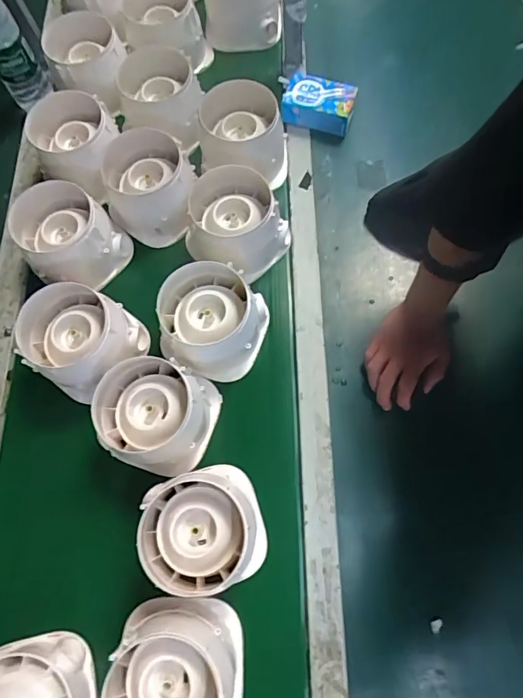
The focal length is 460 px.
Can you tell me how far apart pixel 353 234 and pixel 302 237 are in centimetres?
7.6

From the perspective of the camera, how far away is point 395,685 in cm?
50.3

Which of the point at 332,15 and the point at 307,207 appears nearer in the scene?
the point at 307,207

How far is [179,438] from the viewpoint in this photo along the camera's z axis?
1.770 feet

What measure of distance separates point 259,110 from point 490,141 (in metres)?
0.441

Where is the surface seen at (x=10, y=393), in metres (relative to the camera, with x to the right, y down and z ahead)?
(-0.345, 0.061, 0.635)

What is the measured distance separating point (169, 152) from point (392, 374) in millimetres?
468

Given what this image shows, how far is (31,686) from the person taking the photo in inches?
18.98

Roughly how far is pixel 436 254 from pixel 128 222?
0.432 meters

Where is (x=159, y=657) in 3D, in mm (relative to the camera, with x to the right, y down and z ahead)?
(-103, 313, 466)

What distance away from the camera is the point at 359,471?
58.2 centimetres

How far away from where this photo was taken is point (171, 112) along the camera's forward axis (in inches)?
26.84

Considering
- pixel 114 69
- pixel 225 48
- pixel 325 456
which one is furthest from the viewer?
pixel 225 48

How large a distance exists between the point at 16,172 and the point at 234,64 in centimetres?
42.4

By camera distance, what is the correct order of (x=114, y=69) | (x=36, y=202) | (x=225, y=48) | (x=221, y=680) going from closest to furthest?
(x=221, y=680)
(x=36, y=202)
(x=114, y=69)
(x=225, y=48)

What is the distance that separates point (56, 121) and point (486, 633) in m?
0.899

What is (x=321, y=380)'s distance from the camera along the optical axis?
609 millimetres

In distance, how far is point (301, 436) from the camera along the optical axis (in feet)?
1.905

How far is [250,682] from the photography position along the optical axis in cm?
69.1

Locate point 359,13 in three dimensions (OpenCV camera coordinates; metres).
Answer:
(0.203, -0.695, 0.941)

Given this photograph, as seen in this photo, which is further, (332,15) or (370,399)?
(332,15)

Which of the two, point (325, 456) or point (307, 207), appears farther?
point (307, 207)

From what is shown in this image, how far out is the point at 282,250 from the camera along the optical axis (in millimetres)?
672
